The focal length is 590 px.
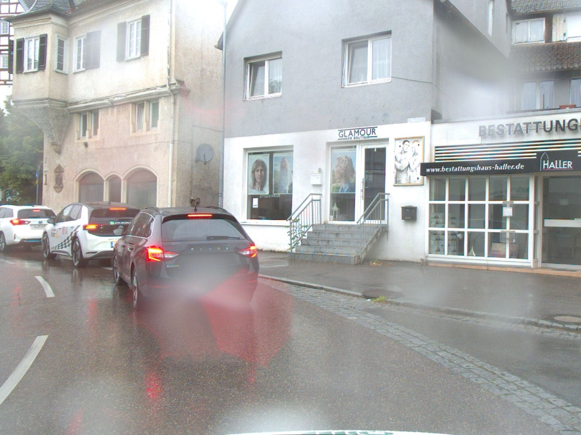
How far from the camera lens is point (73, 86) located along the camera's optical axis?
2595 cm

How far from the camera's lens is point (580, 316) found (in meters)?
8.23

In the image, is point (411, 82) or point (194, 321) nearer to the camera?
point (194, 321)

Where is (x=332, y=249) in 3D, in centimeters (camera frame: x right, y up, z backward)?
(113, -83, -1577)

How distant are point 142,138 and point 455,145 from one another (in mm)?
12973

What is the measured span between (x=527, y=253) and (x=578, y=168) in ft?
7.54

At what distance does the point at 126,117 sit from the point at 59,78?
4311 millimetres

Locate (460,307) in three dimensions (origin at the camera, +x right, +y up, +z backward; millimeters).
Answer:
(2640, -1338, -9000)

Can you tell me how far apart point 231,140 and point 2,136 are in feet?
99.5

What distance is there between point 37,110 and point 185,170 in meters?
8.68

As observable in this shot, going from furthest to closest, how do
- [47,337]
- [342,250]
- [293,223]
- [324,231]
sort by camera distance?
[293,223]
[324,231]
[342,250]
[47,337]

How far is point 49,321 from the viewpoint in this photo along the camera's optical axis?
8055 millimetres

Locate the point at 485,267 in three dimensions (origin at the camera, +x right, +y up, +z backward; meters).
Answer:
(4.81, -1.18, -14.25)

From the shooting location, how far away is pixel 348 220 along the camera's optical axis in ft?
62.5

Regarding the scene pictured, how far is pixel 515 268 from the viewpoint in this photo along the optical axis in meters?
13.8

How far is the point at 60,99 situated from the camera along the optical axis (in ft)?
85.2

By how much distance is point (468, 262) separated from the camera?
14.5m

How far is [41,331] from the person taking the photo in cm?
756

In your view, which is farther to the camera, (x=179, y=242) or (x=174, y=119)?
(x=174, y=119)

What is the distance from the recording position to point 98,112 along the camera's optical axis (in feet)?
84.4

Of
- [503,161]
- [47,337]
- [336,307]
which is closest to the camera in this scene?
[47,337]

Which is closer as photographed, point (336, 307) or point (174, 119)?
point (336, 307)

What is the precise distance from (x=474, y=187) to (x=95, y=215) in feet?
31.6
